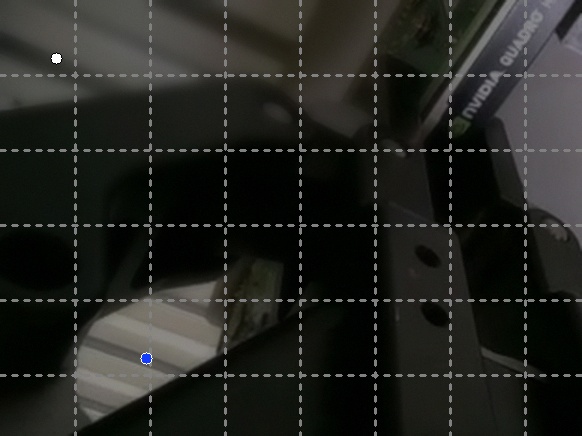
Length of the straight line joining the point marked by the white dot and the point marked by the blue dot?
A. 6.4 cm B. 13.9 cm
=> B
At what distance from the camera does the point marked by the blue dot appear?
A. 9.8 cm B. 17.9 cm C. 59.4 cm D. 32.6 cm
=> D
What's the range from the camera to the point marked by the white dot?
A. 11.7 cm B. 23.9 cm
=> B
